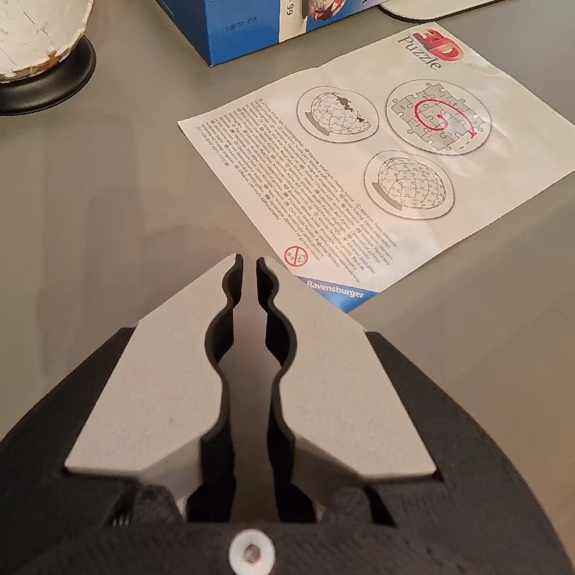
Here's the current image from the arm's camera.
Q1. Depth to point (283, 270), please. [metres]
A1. 0.123

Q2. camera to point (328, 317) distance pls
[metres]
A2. 0.102

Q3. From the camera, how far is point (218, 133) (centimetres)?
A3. 22.3

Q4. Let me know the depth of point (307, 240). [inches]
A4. 7.7

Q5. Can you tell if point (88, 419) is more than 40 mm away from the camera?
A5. Yes.

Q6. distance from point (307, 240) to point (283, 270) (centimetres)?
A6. 7.7

